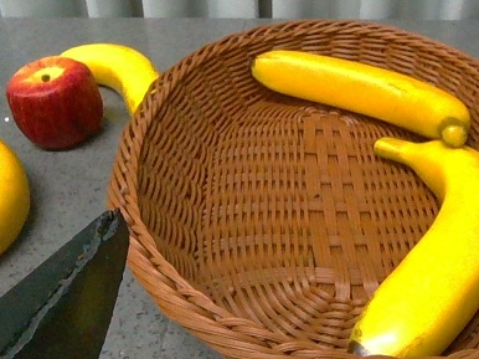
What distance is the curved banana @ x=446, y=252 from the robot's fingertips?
16.1 centimetres
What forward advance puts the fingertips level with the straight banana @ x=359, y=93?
26.4 centimetres
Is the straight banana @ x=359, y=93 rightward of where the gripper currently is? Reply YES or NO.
YES
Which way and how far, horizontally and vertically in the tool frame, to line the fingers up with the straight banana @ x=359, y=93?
5.9 centimetres right; 11.4 centimetres down
